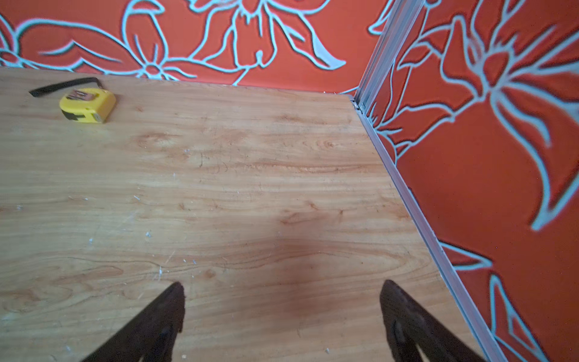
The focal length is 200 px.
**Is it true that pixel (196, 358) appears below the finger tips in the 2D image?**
yep

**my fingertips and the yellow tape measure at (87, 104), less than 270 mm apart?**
nope

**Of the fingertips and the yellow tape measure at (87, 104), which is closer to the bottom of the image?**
the fingertips

